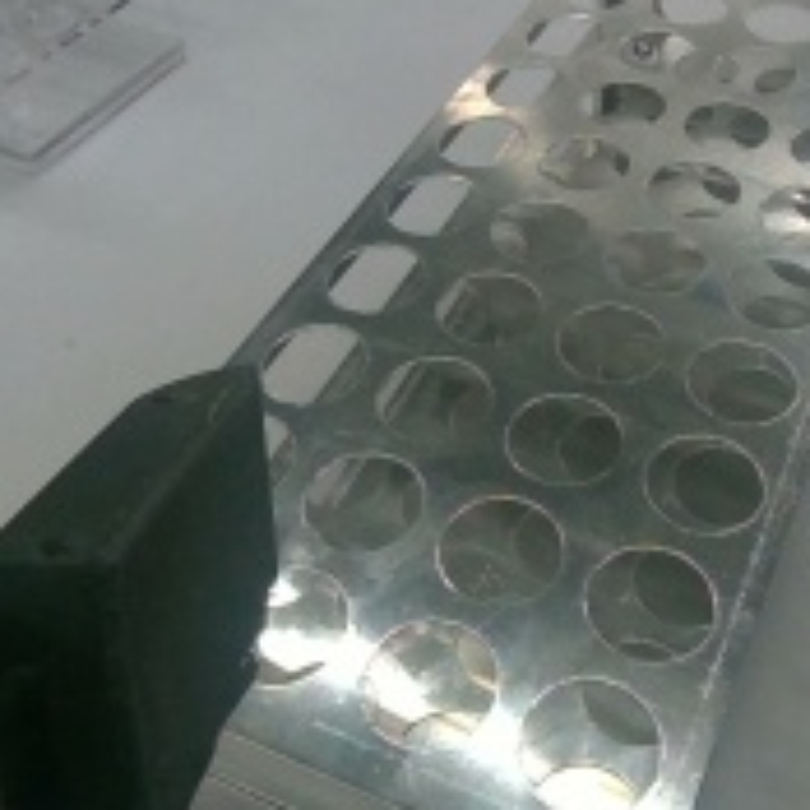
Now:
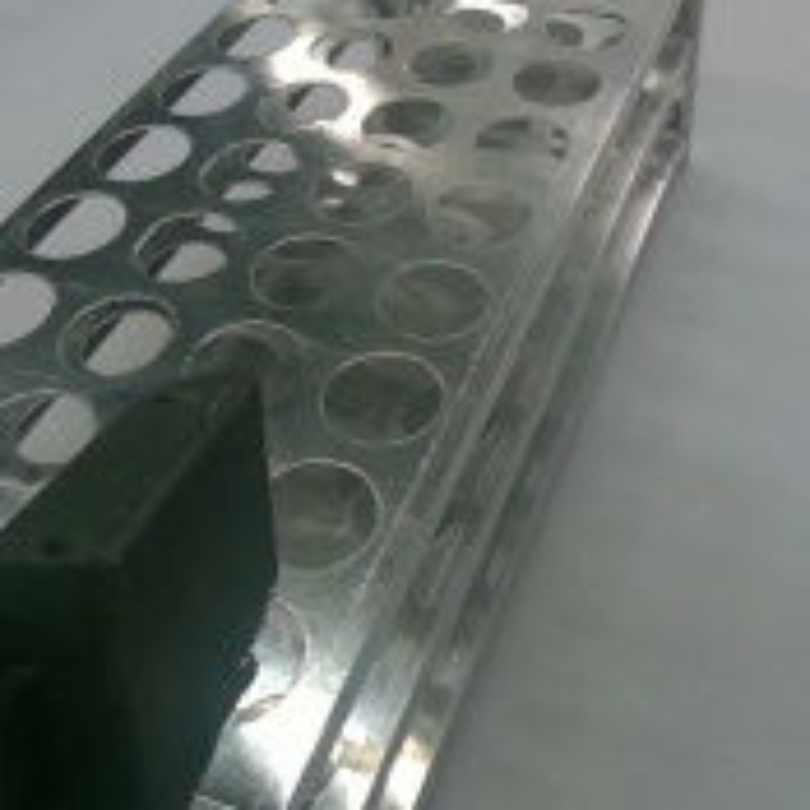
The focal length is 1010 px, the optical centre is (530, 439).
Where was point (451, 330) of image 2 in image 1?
[762, 414]
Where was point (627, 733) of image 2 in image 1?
out of view
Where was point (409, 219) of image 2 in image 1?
[705, 292]
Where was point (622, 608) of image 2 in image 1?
out of view
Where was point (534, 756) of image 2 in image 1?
out of view
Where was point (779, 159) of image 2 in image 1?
out of view
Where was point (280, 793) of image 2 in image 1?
out of view
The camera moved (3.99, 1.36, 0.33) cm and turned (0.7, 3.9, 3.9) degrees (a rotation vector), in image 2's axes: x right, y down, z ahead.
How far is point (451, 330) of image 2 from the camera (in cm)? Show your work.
In image 1: (762, 414)
Lens distortion: small
Corrected for the turn = (762, 414) rotated by (-0.7, -3.9, -3.9) degrees = (689, 413)
Shift in x = 689 - 451 = 238 px
Pixels from centre = 689 - 530 = 159 px
Depth = (focal length × move right - pixels from centre × move ahead) / shift = (1010 × 3.99 - 159 × 0.33) / 238 = (4029.9 - 52.47) / 238 = 3977.43 / 238 = 16.7 cm
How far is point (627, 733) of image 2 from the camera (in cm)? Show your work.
In image 1: out of view, so can't triangulate
Depth by eye ≈ 19.8 cm
